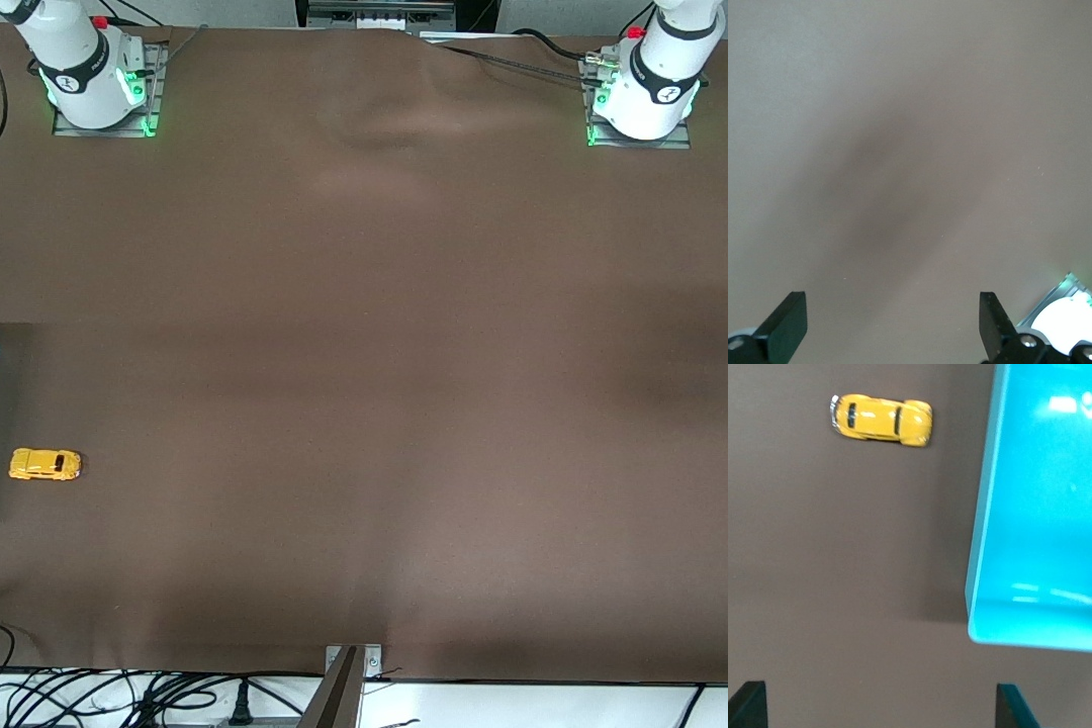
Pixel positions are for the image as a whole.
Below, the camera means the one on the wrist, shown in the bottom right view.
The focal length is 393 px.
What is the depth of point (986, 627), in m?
0.450
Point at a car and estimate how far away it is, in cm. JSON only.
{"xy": [883, 420], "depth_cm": 42.3}
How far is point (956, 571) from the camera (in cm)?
49.6
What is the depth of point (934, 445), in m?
0.459
